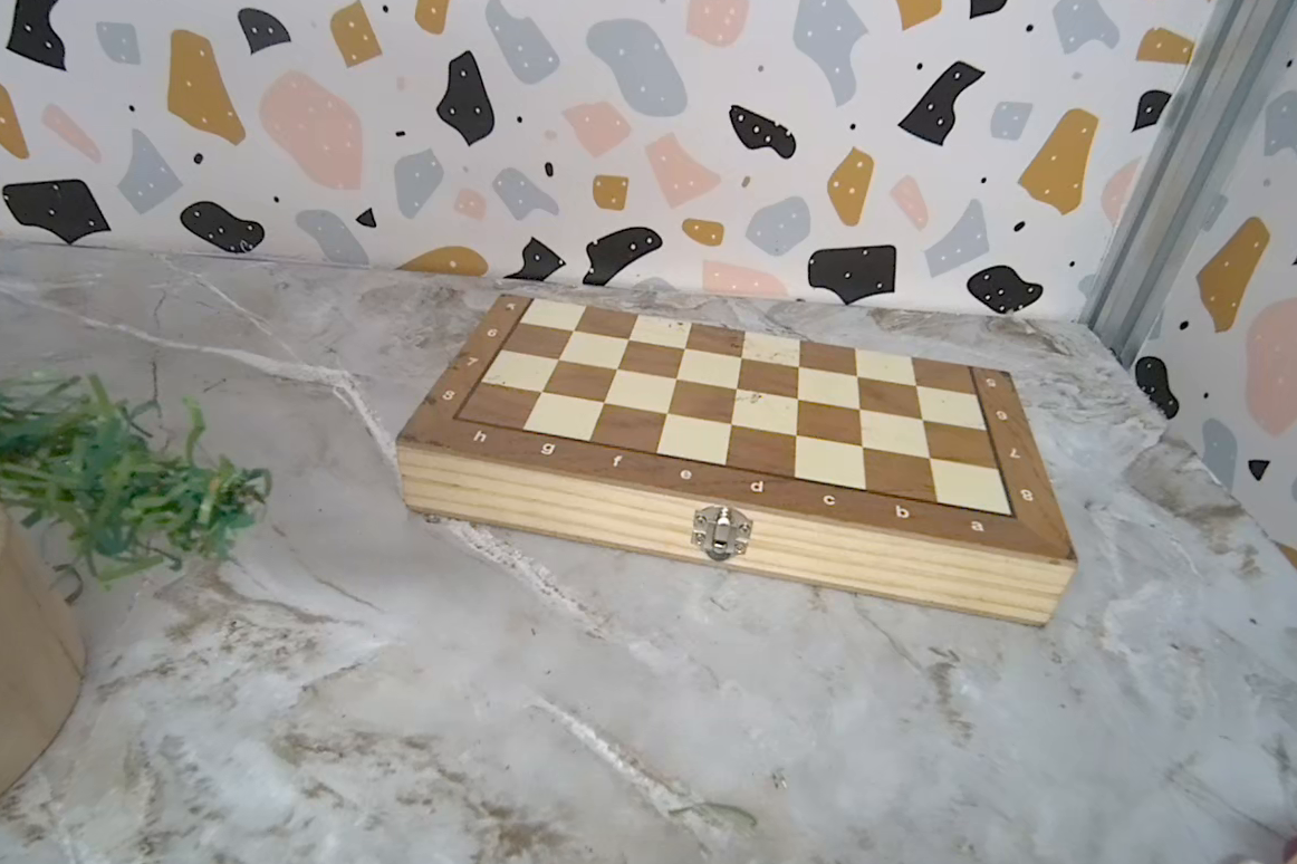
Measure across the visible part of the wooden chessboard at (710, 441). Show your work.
True size ≈ 23.7 cm
Edges: (430, 391), (1056, 504)
Size in the image = √((1056 - 430)² + (504 - 391)²) = 636 px
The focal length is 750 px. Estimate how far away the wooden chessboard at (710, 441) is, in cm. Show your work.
Depth = focal length × true size / size in the image = 750 × 23.7 / 636 = 27.9 cm
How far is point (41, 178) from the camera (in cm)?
45.4
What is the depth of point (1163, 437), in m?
0.369
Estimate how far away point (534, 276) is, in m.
0.481
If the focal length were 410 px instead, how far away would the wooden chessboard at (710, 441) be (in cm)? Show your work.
Depth = focal length × true size / size in the image = 410 × 23.7 / 636 = 15.3 cm
